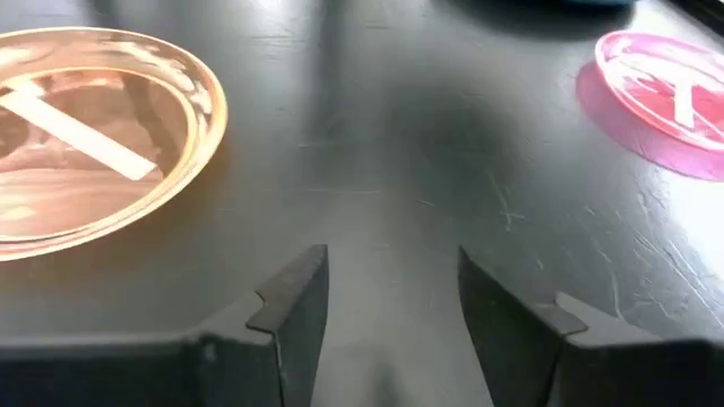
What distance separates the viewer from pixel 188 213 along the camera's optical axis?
6.92 inches

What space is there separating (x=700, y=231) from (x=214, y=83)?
303mm

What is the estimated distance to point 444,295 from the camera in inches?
6.66

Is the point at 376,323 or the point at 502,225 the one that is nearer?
the point at 376,323

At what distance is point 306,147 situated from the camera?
21.1 centimetres

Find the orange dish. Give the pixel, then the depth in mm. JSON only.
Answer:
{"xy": [91, 136], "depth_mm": 195}

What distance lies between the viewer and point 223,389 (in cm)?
4.1

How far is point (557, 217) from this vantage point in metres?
0.206

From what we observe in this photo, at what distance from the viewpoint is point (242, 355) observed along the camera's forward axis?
46 millimetres

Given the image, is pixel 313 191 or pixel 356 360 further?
pixel 313 191

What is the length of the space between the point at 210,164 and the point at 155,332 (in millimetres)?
89

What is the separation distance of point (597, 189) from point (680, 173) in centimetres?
7.3

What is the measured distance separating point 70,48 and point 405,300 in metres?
0.237

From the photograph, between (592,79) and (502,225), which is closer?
(502,225)

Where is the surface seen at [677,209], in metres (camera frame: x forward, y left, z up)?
(0.224, -0.194, -0.003)

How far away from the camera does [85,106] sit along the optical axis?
0.676 feet

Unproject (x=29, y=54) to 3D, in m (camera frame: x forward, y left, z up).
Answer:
(0.212, 0.195, 0.088)

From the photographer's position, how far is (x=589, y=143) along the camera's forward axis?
250 millimetres
